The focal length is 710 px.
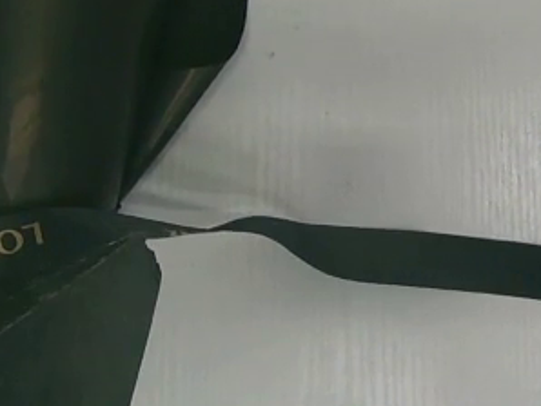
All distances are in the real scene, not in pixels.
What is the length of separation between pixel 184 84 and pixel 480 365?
184mm

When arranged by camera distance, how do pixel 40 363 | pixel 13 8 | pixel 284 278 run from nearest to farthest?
pixel 40 363
pixel 13 8
pixel 284 278

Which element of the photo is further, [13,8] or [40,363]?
[13,8]

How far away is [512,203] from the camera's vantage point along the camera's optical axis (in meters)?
0.307

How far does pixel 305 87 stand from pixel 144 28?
0.074 metres

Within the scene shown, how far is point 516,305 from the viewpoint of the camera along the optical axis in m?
0.312

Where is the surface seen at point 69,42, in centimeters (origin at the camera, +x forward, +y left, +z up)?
(28.9, 7.8, 6.4)

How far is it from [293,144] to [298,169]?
0.012 m

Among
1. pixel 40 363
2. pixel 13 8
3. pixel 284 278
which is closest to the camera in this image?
pixel 40 363

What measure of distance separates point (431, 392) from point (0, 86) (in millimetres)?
222

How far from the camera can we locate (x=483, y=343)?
0.315m

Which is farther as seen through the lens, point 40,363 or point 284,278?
point 284,278

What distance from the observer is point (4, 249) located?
290 mm

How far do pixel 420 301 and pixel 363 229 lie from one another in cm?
4.2

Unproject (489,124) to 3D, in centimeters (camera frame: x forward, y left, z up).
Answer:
(30.5, -9.7, 3.5)

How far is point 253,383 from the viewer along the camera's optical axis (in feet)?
1.101

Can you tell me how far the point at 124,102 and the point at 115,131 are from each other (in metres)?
0.013

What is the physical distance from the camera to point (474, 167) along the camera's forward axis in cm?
30.8

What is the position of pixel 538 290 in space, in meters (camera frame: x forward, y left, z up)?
(0.308, -0.120, -0.040)

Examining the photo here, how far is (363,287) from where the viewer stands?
0.325m

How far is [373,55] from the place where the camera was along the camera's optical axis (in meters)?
0.312

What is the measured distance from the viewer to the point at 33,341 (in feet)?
0.334
